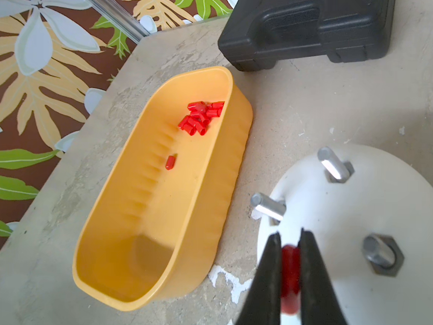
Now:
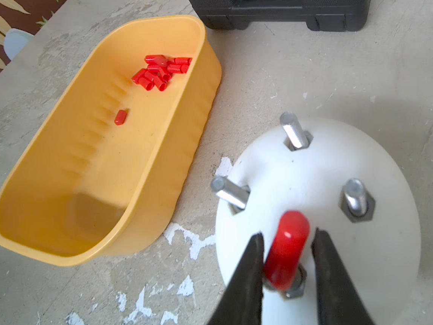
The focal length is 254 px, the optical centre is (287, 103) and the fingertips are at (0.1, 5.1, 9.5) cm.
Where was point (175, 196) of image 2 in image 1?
[217, 239]
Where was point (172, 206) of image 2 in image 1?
[214, 248]
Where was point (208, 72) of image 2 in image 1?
[239, 116]
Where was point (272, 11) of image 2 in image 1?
[294, 51]
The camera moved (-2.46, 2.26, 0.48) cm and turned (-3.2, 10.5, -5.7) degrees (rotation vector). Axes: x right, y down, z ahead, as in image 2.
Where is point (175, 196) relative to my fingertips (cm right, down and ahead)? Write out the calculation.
Match in image 1: (217, 239)
Lens distortion: small, but non-square pixels can throw off triangulation
Depth by eye ≈ 24.7 cm
Right of the camera ≈ -10.9 cm
Down from the camera ≈ 8.5 cm
Offset = (right, down, depth) - fingertips = (-10.9, 8.5, 24.7) - (0.1, 5.1, 9.5) = (-11.0, 3.4, 15.2) cm
If I closed now, would that point be between the fingertips? no
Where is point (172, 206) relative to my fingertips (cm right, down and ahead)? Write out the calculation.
Match in image 1: (214, 248)
Lens distortion: small, but non-square pixels can throw off triangulation
Depth by eye ≈ 24.3 cm
Right of the camera ≈ -11.1 cm
Down from the camera ≈ 9.2 cm
Offset = (right, down, depth) - fingertips = (-11.1, 9.2, 24.3) - (0.1, 5.1, 9.5) = (-11.2, 4.1, 14.8) cm
If I closed now, would that point be between the fingertips? no
